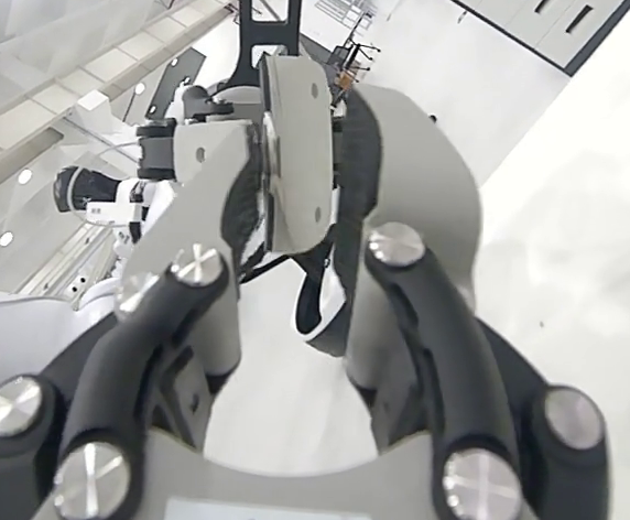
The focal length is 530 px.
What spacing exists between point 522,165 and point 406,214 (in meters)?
0.418

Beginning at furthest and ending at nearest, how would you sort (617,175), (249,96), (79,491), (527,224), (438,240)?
(527,224) > (617,175) > (249,96) > (438,240) > (79,491)

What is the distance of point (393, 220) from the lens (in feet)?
0.313

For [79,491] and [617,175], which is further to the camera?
[617,175]

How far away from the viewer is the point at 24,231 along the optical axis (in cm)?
533.6

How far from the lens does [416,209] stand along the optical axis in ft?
0.315

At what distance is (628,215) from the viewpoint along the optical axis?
31.9cm

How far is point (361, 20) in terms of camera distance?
458.7 centimetres

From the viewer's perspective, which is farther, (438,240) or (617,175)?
(617,175)

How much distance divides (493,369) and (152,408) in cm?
4.5

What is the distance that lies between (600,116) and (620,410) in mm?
217

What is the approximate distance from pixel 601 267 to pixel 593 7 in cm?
159.1

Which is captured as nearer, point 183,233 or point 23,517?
point 23,517

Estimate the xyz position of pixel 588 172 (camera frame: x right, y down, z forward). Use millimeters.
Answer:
(190, -61, 373)

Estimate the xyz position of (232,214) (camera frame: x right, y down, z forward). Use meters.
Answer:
(-0.015, -0.009, 0.104)

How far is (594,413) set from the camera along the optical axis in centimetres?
7.7

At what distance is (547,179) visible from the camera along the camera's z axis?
1.390 ft

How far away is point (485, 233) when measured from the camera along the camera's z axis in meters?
0.490

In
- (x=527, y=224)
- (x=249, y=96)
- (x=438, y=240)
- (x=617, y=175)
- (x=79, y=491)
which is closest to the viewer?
(x=79, y=491)

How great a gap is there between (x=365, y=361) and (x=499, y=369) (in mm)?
21

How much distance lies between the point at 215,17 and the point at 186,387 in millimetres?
6263

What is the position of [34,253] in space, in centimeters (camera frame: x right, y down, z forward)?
(-288.7, -4.1, 540.7)

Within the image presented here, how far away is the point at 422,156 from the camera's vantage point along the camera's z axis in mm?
101
